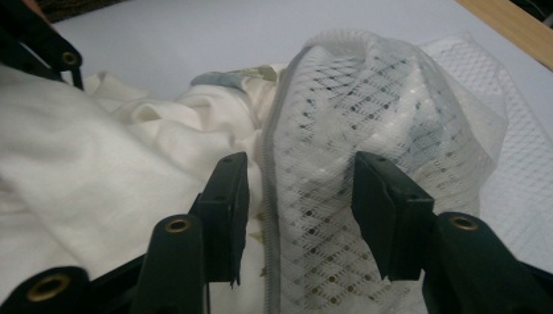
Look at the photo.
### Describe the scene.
Two black gripper jaws reach in from the bottom of the view, on either side of a white mesh item with a grey edge. Rumpled cream fabric lies to the left, and everything rests on a pale surface. Part of another dark gripper-like object shows at the upper left.

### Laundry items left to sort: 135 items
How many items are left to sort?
135 items

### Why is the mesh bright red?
The mesh is white, not red.

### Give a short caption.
Gripper over white mesh and cloth

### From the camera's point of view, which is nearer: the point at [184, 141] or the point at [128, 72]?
the point at [184, 141]

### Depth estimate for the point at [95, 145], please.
108 millimetres

